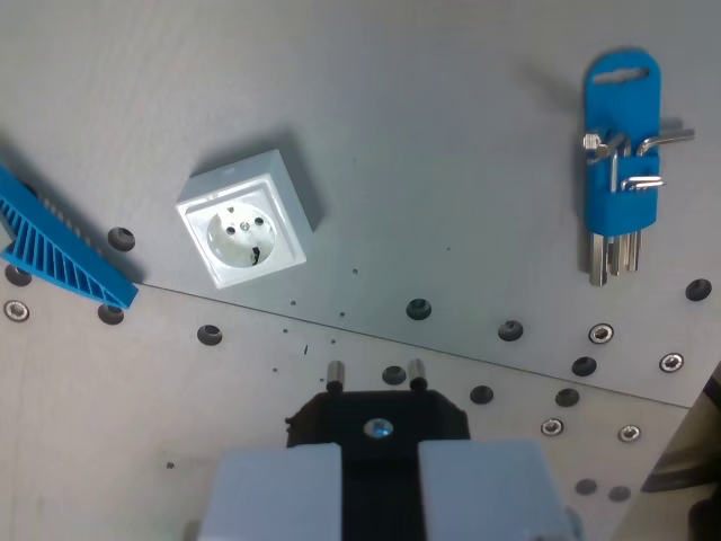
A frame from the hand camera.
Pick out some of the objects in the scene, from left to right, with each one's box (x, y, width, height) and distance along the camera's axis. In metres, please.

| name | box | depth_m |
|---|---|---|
| blue plastic part | [0, 166, 137, 143] | 0.439 |
| white power socket | [176, 150, 136, 139] | 0.421 |
| blue hex key set | [582, 51, 112, 235] | 0.408 |
| blue plastic part | [585, 51, 76, 186] | 0.420 |

